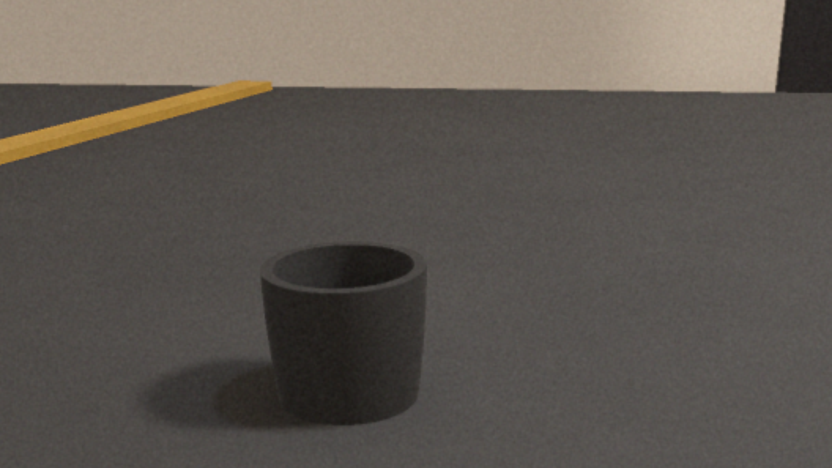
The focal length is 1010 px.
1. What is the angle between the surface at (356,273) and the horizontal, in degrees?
88°
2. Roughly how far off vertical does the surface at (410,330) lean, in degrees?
4°
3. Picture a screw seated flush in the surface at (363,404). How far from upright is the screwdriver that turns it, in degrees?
84°
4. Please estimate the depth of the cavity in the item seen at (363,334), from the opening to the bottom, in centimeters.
3 cm
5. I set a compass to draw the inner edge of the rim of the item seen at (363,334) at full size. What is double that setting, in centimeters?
3 cm
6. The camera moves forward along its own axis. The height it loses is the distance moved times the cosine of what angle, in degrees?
74°
